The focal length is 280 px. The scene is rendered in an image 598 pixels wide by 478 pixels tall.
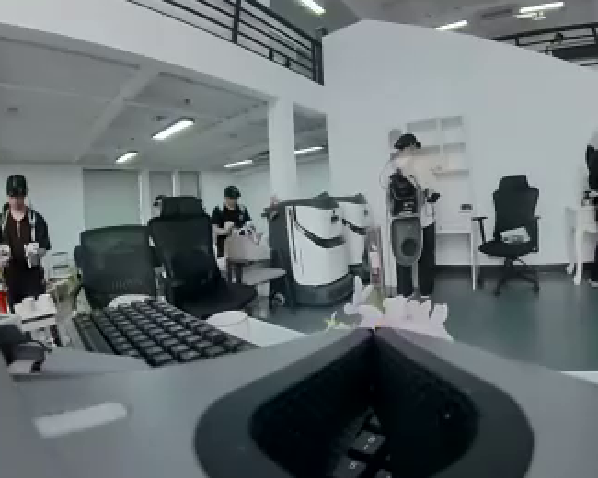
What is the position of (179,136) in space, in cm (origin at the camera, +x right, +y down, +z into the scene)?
(-210.1, -165.7, 455.8)

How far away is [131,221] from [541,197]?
735.0cm

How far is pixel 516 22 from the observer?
12.391 ft

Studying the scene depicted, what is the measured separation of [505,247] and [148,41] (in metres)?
3.57

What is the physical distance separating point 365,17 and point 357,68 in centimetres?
253.3

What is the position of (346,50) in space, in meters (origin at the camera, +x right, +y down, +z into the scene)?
(0.533, -2.517, 3.158)

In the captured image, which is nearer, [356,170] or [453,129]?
[453,129]

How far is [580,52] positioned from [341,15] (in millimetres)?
4380

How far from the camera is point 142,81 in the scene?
8.121ft

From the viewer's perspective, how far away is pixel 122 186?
230.45 inches

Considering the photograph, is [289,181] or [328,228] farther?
[289,181]

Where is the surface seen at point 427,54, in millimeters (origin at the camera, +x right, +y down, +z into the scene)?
(1393, -2122, 2488)

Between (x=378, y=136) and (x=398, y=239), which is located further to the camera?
(x=378, y=136)

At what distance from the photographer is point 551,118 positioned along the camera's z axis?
1829 millimetres

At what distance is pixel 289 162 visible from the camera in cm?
316.1

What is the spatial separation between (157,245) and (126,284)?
1.043 feet

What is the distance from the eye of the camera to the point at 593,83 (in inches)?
57.35

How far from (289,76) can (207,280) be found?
2.47 metres

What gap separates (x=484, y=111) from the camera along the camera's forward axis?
2231 mm

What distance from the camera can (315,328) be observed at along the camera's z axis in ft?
7.04

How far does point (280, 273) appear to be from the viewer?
8.095ft
